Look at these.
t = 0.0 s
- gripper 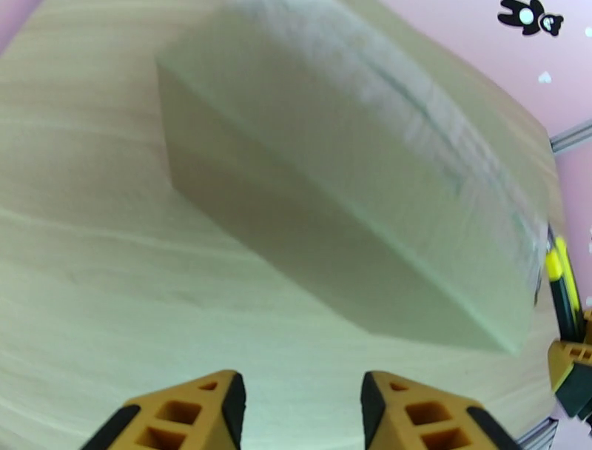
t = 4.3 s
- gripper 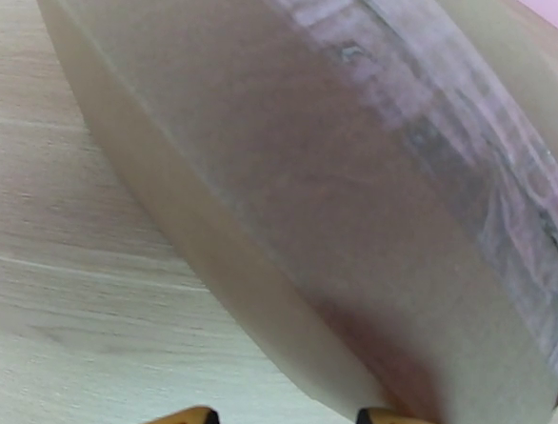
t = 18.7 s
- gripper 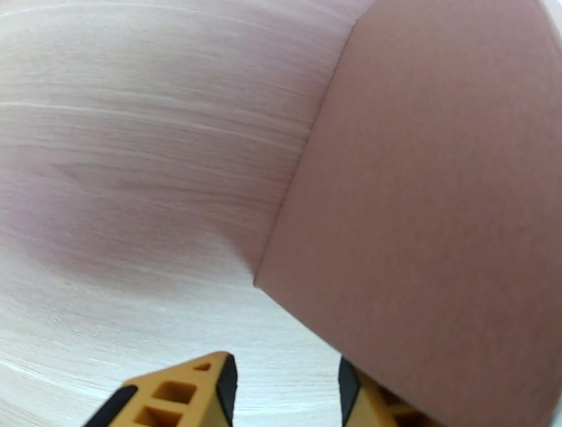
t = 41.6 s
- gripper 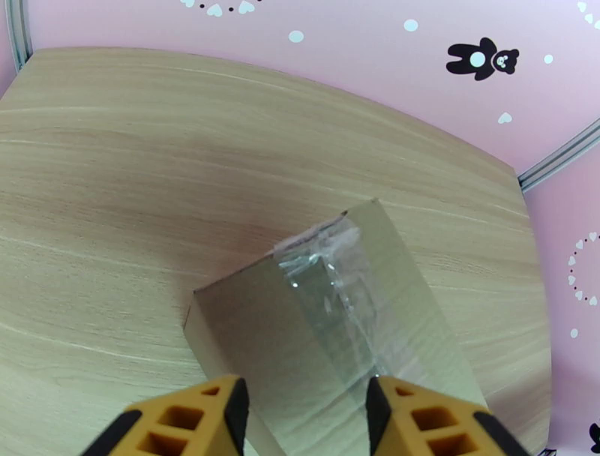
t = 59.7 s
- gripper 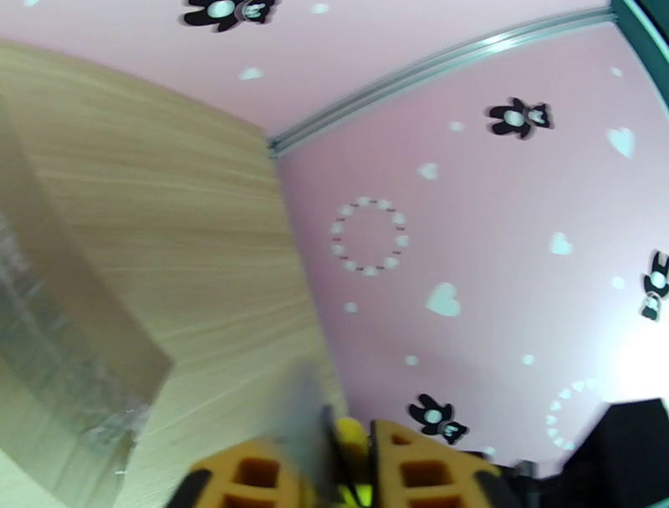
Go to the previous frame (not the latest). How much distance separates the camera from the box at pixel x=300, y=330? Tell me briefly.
15.1 centimeters or so.
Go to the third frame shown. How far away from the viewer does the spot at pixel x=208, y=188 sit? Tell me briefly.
Estimated at 16.3 centimeters.
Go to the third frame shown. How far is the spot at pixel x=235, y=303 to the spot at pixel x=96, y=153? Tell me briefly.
They're about 12.1 centimeters apart.
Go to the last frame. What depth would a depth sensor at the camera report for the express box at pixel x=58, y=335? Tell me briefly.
Estimated at 13.6 centimeters.
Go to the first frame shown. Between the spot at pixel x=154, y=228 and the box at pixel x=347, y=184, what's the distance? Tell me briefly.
~18.4 centimeters
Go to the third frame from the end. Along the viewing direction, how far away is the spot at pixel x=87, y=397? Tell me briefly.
That's 12.7 centimeters.
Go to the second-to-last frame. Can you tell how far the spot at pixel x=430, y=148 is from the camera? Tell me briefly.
Around 52.8 centimeters.
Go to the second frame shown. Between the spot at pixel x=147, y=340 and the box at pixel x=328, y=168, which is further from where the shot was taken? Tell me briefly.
My answer is the spot at pixel x=147, y=340.
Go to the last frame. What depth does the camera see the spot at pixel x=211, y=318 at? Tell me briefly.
Roughly 46.3 centimeters.
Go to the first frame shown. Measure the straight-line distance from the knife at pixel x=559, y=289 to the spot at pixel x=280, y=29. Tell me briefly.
Estimated: 23.4 centimeters.
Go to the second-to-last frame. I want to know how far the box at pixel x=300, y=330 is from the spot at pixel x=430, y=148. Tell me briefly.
That's roughly 48.6 centimeters.
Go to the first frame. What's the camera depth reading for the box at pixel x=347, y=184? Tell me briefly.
10.8 centimeters.
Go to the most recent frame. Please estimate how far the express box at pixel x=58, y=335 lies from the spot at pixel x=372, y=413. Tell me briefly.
~71.9 centimeters
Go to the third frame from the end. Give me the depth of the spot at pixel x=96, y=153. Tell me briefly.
The spot at pixel x=96, y=153 sits about 14.1 centimeters away.
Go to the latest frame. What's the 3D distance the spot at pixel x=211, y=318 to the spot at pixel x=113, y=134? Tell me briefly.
That's roughly 29.8 centimeters.
